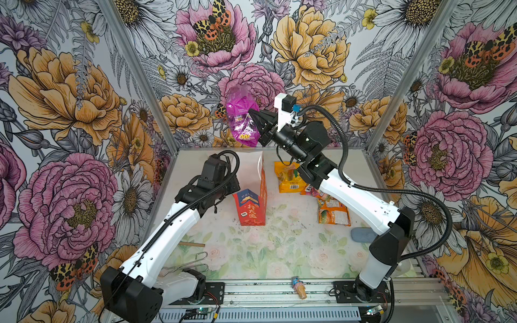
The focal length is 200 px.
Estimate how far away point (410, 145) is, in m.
0.943
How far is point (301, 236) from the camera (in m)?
0.899
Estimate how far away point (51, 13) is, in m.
0.543
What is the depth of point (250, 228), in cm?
92.3
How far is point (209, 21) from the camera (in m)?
0.780
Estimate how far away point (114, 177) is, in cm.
77.6
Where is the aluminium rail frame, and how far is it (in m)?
(309, 301), 0.748 m
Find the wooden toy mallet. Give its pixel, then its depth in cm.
(181, 243), 87.4 cm
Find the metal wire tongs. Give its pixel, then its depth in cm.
(181, 266), 81.4 cm
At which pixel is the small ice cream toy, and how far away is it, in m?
(299, 287), 0.744 m
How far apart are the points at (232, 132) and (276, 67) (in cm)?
48.6
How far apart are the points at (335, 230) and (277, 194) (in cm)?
31.6
